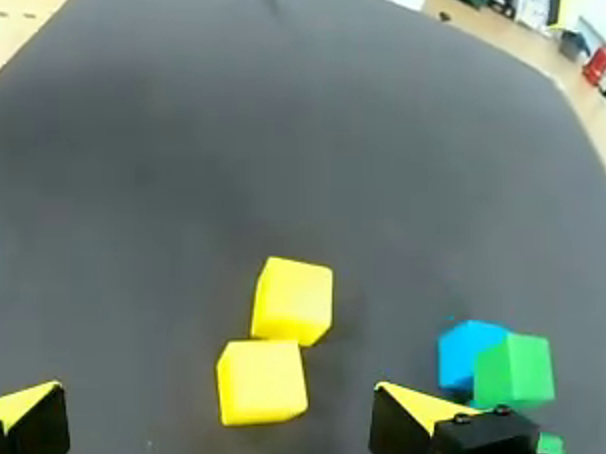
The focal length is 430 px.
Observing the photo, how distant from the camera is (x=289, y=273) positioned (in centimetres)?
19.0

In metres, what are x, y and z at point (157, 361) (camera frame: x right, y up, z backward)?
(-0.065, -0.061, -0.177)

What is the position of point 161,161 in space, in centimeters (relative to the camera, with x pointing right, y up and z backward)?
(-8.5, 4.1, -24.5)

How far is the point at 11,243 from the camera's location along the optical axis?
18.4 centimetres

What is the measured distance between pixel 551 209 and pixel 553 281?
8.8 cm

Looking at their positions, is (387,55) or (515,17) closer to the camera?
(387,55)

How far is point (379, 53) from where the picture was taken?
1.345ft

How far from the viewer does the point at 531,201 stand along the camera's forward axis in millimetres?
345

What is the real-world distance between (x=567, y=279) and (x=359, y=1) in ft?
1.331

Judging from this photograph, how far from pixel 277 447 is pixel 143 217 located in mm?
138

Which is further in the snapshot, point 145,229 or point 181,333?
point 145,229

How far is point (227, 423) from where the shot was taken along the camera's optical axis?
0.551ft

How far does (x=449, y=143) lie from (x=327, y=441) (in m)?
0.268

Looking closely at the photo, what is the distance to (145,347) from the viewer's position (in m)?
0.179

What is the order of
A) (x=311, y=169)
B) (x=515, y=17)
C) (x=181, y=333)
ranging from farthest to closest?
(x=515, y=17), (x=311, y=169), (x=181, y=333)

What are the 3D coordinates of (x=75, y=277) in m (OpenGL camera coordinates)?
(-0.112, -0.025, -0.186)

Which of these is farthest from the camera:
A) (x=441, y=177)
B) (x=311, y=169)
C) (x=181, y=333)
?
(x=441, y=177)

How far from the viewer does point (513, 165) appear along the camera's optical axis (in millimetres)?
368

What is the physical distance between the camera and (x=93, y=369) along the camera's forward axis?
0.541ft

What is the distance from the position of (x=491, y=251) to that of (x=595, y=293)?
13.2 centimetres

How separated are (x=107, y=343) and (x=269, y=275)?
3.22 inches

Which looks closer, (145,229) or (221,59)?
(145,229)

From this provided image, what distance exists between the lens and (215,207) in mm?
237
